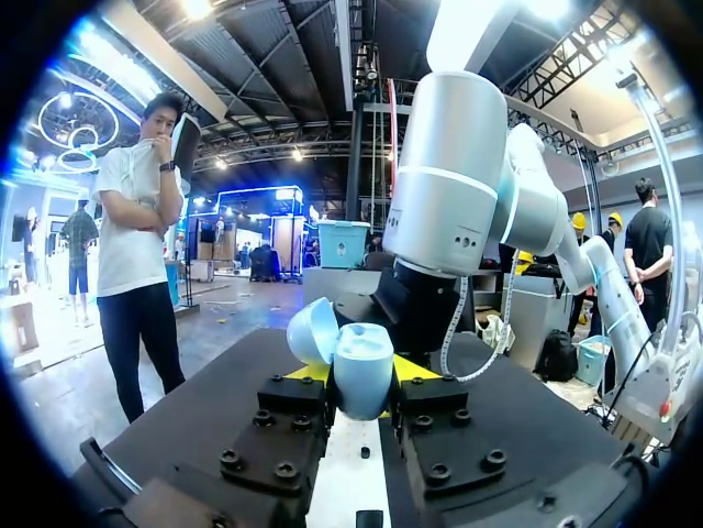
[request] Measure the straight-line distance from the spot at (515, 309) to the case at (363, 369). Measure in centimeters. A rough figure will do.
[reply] 216 centimeters
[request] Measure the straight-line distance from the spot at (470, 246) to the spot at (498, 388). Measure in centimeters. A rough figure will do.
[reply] 33 centimeters
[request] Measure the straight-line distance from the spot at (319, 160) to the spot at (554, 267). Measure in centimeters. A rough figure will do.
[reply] 629 centimeters
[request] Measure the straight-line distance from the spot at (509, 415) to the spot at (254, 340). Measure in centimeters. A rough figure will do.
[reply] 60 centimeters
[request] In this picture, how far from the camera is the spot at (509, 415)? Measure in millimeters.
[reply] 247 millimeters
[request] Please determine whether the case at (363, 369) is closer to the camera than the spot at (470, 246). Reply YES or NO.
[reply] YES
